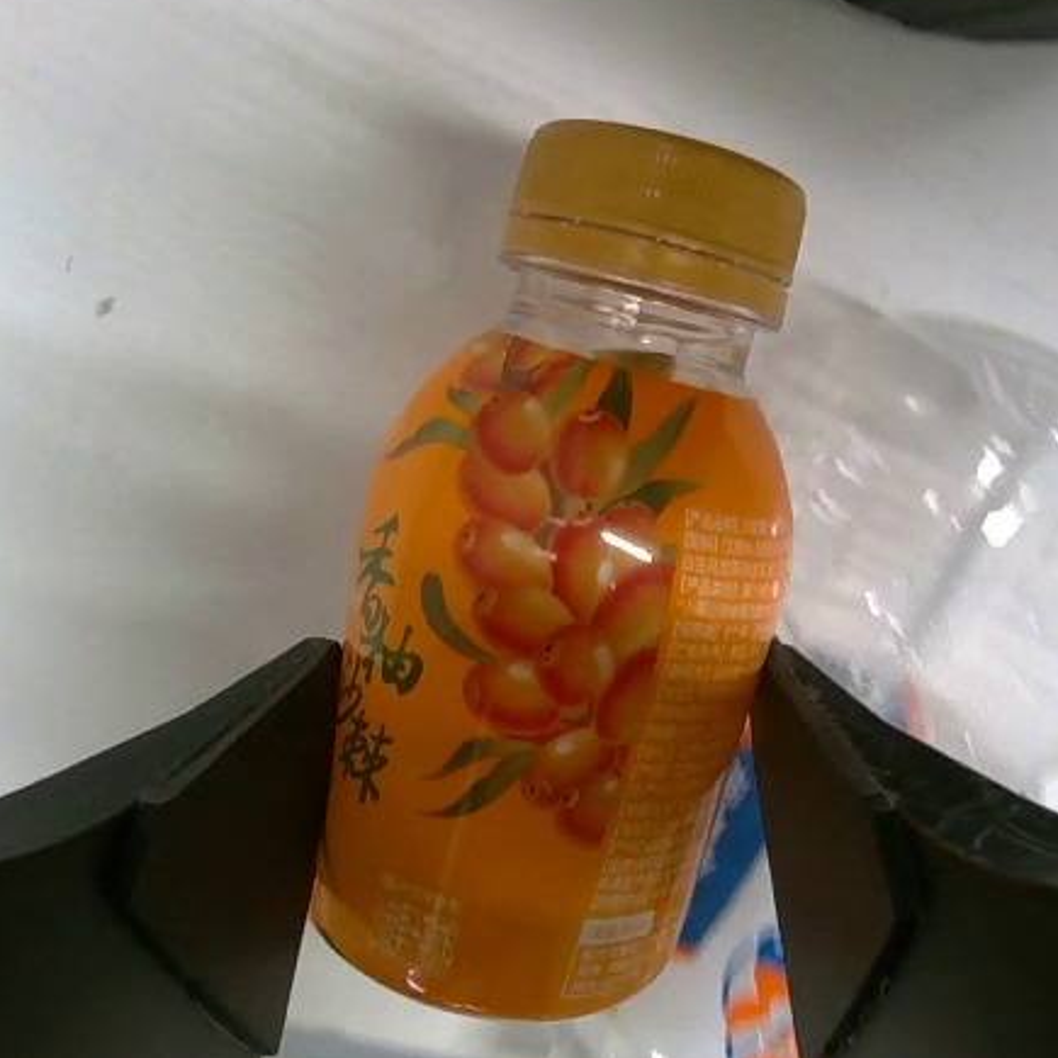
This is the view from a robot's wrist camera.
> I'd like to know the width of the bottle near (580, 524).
5.5 centimetres.
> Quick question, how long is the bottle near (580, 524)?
10.9 centimetres.
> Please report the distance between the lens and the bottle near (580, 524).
11.1 centimetres.
